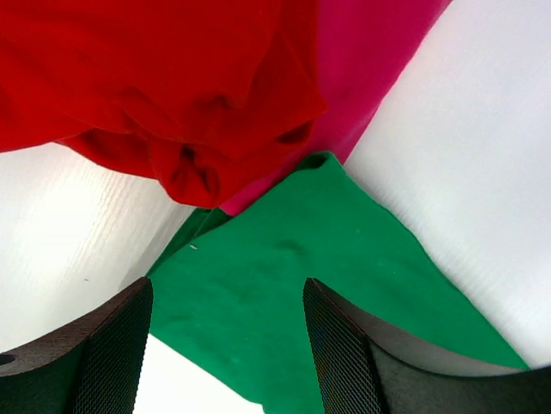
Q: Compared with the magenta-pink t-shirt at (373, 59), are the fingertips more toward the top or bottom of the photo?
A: bottom
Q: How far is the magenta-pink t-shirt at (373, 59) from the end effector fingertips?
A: 13 cm
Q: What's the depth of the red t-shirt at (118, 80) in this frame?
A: 13 cm
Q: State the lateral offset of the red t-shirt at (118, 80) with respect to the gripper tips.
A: left: 4 cm
